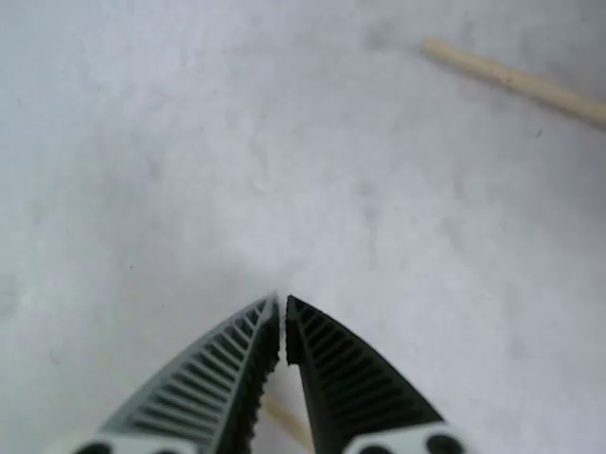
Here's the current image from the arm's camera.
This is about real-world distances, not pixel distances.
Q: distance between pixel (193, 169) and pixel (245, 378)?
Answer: 0.093m
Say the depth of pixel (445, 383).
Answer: 0.133m
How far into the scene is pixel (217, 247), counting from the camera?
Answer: 0.157m
